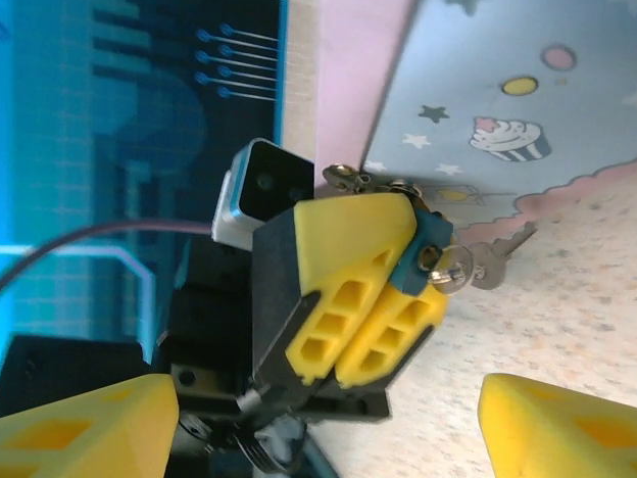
Q1. Which is nearer to us in this shot, pixel (262, 344) or pixel (507, 331)?
A1. pixel (262, 344)

Q2. How far off is pixel (349, 183) from whoever took this picture, in inches? Leave out the unit.
A2. 5.3

Q3. How far into the scene is pixel (534, 426), counting from the camera, in inches? Leave out the unit.
A3. 2.7

Q4. In this picture, how far from the camera is pixel (48, 74), in inches? Leave out the unit.
A4. 24.3

Q5. Give me the depth of pixel (65, 288). [inches] Leave out the unit.
A5. 25.2

Q6. Is the gap between the camera and pixel (460, 275) smaller than 2 inches?
A6. No.

